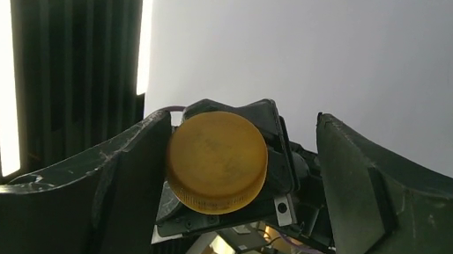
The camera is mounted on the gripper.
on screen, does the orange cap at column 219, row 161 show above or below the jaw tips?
Below
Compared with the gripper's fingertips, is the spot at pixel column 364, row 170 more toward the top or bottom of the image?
Bottom
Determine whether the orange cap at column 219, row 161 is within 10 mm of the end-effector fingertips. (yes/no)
No
